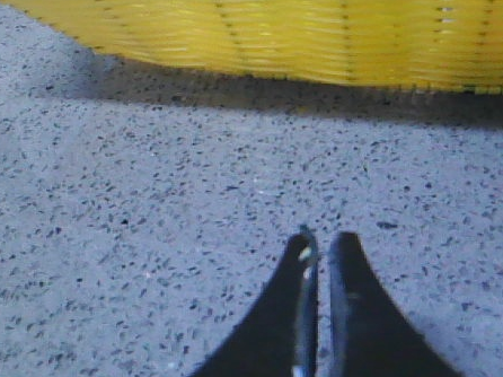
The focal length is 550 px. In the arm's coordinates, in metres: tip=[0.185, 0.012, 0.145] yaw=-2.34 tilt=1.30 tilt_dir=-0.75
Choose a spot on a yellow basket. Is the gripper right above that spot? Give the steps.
Yellow basket: at (324, 20)
Where the gripper would land: (332, 370)
Gap right in the picture ≈ 0.004 m
Gap up in the picture ≈ 0.095 m
Picture right, in the arm's axes = (cos(yaw), sin(yaw)) = (cos(-2.34), sin(-2.34)) = (-0.696, -0.718)
Picture up, in the arm's axes = (-sin(yaw), cos(yaw)) = (0.718, -0.696)
Move = gap right × picture right + gap up × picture up = 0.004 × (-0.696, -0.718) + 0.095 × (0.718, -0.696) = (0.065, -0.069) m
New position = tip + move = (0.185, 0.012) + (0.065, -0.069) = (0.250, -0.057) m
Length of the move = √(0.065² + (-0.069)²) = 0.095 m
Lined up (within 0.02 m)? 0.095 ≥ 0.02, so no
